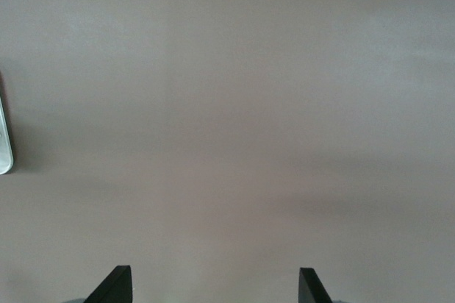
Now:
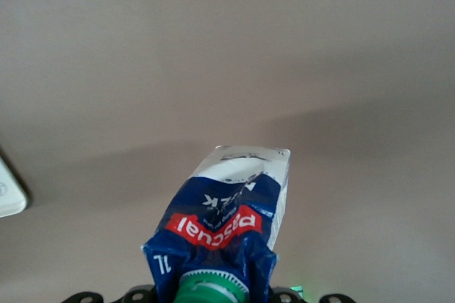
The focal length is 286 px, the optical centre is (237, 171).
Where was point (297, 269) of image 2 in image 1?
[233, 299]
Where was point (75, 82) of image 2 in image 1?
[92, 80]
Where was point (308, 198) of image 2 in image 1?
[257, 231]
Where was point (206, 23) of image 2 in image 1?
[208, 66]
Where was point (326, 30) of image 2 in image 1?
[298, 97]
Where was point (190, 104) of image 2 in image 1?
[178, 123]
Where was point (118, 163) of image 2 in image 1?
[104, 155]
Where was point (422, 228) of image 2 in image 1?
[351, 287]
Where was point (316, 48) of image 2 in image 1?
[287, 108]
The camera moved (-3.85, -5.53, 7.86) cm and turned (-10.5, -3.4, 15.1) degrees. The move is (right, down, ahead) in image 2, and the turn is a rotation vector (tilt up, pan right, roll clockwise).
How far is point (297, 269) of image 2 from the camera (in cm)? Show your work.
Match in image 1: (233, 299)
Lens distortion: small
Corrected for the turn = (233, 299) rotated by (10.5, 3.4, -15.1) degrees = (275, 236)
Parallax in y = 236 - 269 = -33 px
Pixels from centre = 236 - 171 = 65 px
Depth = (focal length × move down - pixels from centre × move ahead) / parallax = (286 × (-5.53) - 65 × 7.86) / (-33) = (-1581.58 - 510.9) / (-33) = -2092.48 / (-33) = 63.4 cm
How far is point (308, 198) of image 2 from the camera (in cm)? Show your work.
Match in image 1: (257, 231)
Lens distortion: small
Corrected for the turn = (257, 231) rotated by (10.5, 3.4, -15.1) degrees = (281, 169)
Parallax in y = 169 - 198 = -29 px
Pixels from centre = 169 - 171 = -2 px
Depth = (focal length × move down - pixels from centre × move ahead) / parallax = (286 × (-5.53) - (-2) × 7.86) / (-29) = (-1581.58 - (-15.72)) / (-29) = -1565.86 / (-29) = 54.0 cm
